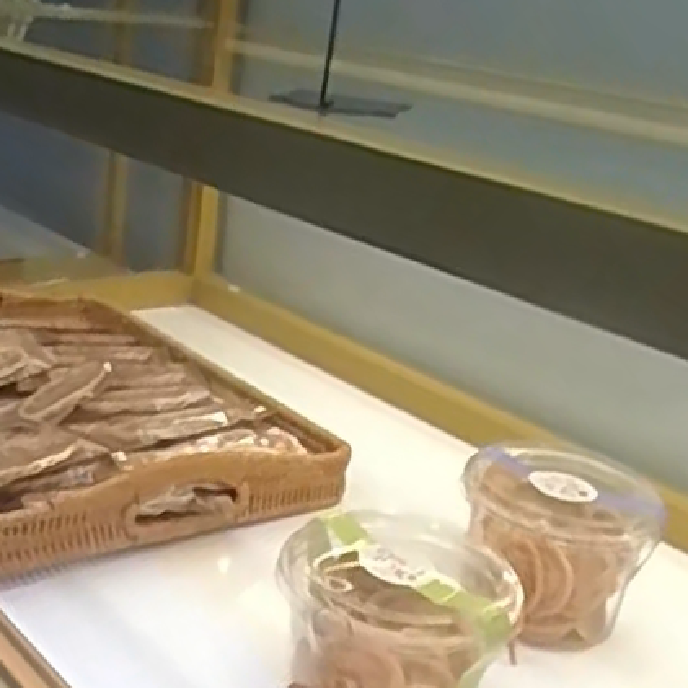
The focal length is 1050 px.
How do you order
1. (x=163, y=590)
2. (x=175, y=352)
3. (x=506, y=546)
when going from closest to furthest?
(x=506, y=546)
(x=163, y=590)
(x=175, y=352)

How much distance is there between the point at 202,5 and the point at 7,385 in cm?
51.7

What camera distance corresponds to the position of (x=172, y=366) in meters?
0.879

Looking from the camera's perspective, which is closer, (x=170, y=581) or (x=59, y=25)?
(x=170, y=581)

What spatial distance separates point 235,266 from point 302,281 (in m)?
0.080

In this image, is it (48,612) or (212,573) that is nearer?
(48,612)

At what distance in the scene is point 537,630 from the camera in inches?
24.11

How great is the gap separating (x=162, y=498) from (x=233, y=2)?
0.615m

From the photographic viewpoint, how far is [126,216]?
119.9 cm

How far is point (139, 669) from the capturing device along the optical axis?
25.95 inches

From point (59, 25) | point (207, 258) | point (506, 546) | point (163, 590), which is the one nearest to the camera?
point (506, 546)

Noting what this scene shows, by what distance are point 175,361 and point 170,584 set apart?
0.269 meters

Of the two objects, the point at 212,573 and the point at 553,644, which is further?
the point at 212,573

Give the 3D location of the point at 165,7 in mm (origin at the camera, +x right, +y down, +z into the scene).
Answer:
(-190, -357, 1129)

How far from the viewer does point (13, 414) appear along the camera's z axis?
74.9 cm

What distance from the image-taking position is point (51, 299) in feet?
3.397

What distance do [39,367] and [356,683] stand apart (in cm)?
45.5

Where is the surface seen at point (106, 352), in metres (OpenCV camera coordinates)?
(-0.196, 0.008, 0.860)

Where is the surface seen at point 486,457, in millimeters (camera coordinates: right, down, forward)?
(89, 71, 662)

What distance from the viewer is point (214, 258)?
1.215m

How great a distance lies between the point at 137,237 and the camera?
121.7 centimetres

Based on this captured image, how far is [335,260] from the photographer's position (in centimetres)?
121.4

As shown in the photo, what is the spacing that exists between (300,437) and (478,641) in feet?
1.155
